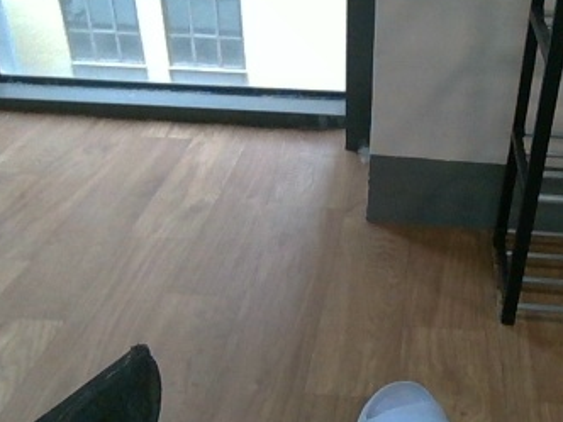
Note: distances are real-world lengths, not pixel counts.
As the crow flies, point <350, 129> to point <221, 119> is 1 ft.
